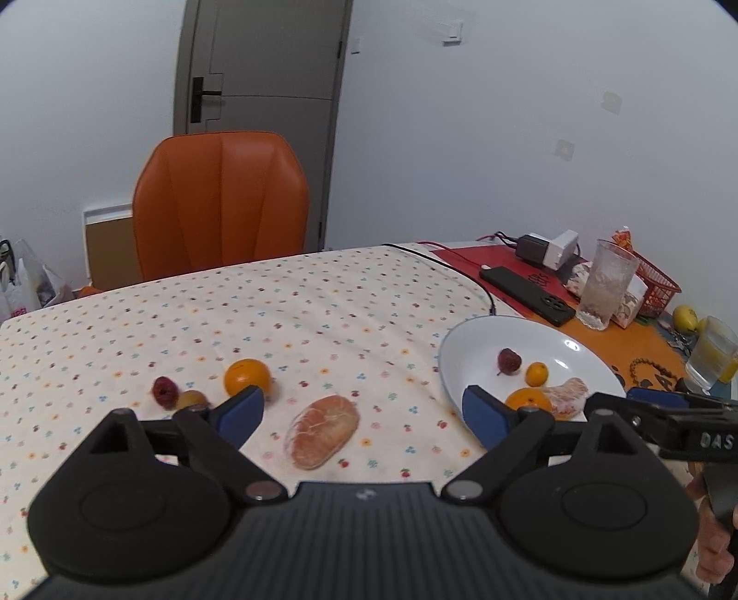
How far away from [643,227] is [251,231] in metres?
1.042

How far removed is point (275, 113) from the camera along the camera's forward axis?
1.559 m

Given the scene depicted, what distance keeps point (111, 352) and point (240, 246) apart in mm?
684

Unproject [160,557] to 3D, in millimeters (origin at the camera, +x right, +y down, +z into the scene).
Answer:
(-33, 40, 36)

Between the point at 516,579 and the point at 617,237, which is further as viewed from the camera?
the point at 617,237

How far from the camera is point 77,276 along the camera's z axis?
135.5 cm

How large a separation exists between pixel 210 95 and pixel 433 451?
5.830 ft

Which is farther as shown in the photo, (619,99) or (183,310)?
(619,99)

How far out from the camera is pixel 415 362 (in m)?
0.344

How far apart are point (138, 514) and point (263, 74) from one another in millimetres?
1896

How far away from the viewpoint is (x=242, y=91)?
139.6 centimetres

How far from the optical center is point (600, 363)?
12.26 inches

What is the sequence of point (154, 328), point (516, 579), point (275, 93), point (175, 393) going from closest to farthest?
1. point (516, 579)
2. point (175, 393)
3. point (154, 328)
4. point (275, 93)

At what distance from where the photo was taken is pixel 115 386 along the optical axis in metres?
0.252

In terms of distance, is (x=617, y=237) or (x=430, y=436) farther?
(x=617, y=237)

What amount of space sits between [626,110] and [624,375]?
2.235 feet

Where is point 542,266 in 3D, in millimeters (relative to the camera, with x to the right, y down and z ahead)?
(374, -88, 650)

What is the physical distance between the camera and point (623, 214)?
65.3 cm

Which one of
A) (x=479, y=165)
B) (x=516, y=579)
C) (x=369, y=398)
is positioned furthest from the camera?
(x=479, y=165)

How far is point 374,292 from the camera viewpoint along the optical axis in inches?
17.99

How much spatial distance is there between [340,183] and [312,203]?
0.224m

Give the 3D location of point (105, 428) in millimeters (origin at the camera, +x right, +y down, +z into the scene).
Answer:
(-74, 34, 72)

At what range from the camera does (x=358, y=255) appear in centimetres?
55.6
